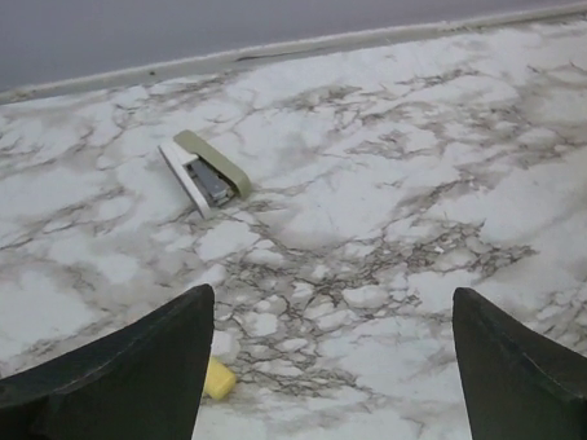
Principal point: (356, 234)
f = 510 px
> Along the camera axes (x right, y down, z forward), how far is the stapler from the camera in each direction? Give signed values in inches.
(-5.7, -2.2, 19.6)
